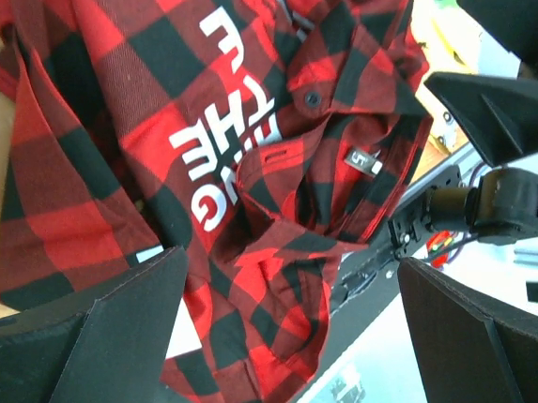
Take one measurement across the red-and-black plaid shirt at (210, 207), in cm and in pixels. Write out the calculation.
Real size ≈ 29.0 cm
Edge pixels: (4, 207), (393, 207)
Size in pixels = 393 - 4 = 389 px
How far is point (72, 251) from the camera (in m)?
0.198
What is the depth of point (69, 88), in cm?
19.4
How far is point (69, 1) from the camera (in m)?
0.177
